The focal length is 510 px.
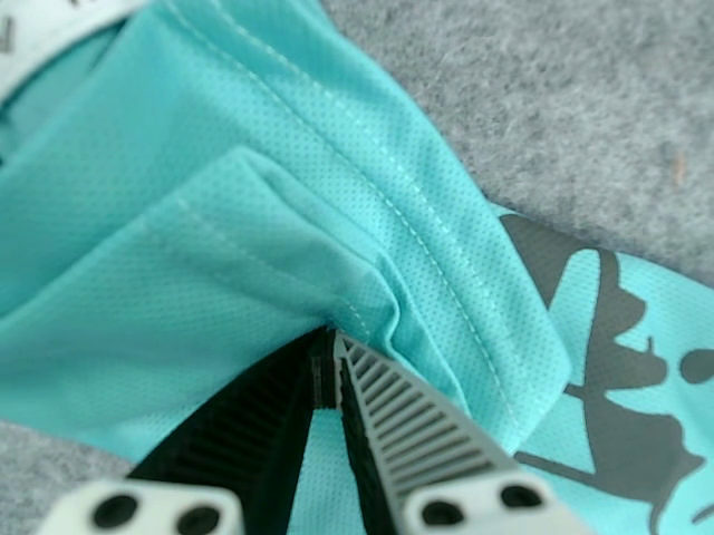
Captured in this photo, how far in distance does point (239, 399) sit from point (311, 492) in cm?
4.8

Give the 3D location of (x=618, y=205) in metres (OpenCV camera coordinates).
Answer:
(0.065, -0.014, 0.123)

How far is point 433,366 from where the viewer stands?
12.5 centimetres

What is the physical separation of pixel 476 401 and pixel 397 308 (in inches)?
1.25

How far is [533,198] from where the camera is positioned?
12.2cm

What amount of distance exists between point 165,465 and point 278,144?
0.067 metres

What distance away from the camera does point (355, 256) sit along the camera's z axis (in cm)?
11.6

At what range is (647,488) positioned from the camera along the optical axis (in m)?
0.138

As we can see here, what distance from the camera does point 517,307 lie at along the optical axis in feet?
0.400

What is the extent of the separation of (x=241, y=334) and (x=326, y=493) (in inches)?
1.88

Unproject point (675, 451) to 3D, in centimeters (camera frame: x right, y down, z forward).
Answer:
(8.7, 5.0, 13.6)

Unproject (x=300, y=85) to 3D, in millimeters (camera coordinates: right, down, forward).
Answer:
(-10, -38, 109)

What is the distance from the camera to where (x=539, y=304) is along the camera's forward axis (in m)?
0.122

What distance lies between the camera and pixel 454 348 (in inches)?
4.91

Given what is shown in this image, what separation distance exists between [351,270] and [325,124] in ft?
0.109

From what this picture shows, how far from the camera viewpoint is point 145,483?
0.076m

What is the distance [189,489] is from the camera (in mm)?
73

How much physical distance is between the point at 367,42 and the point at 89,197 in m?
0.068
